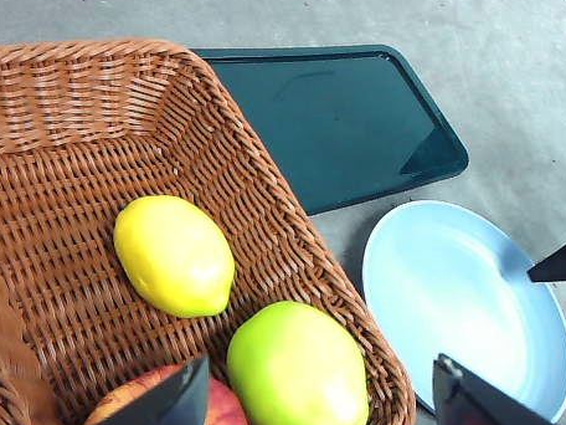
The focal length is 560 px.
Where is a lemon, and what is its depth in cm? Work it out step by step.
Location: (174, 256)
Edge pixels: (146, 196), (205, 315)
Size in pixels = √((205 - 146)² + (315 - 196)²) = 133 px
Actual size ≈ 7.4 cm
Distance = focal length × actual size / size in pixels = 560 × 7.4 / 133 = 31.2 cm
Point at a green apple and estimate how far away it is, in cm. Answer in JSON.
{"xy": [298, 380], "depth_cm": 27.3}
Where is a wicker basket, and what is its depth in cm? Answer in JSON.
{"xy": [66, 100], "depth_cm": 34.6}
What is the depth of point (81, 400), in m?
0.290
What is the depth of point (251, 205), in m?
0.361
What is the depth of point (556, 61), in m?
0.795
